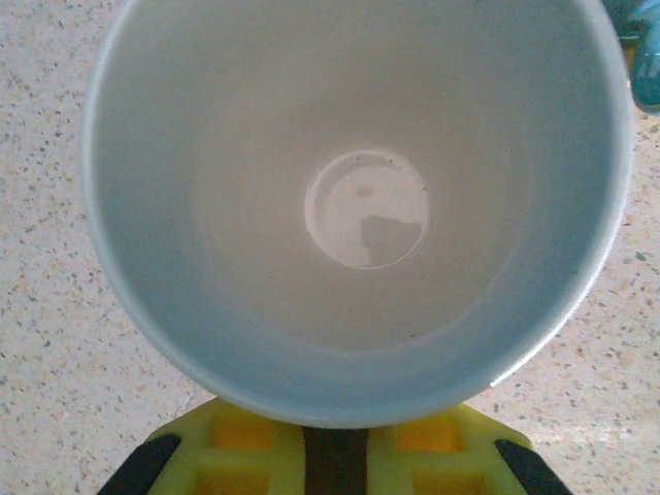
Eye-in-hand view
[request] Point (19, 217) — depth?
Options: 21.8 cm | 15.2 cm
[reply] 21.8 cm
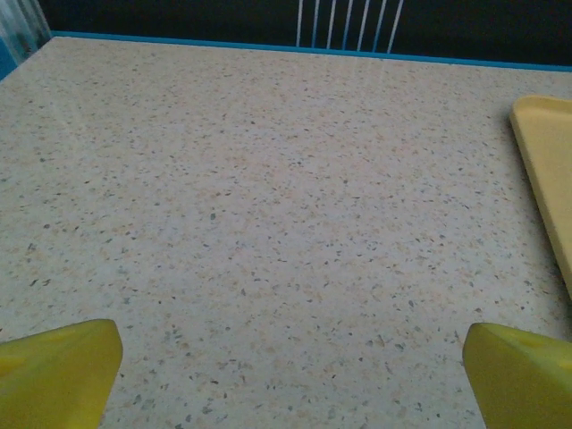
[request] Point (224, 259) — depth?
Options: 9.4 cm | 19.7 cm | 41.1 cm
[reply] 19.7 cm
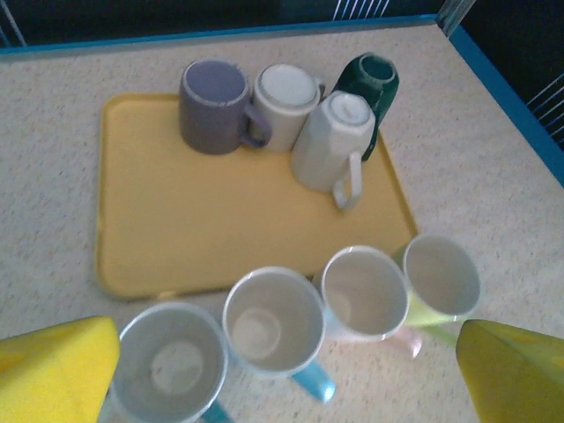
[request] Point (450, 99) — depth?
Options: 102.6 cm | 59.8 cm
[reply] 59.8 cm
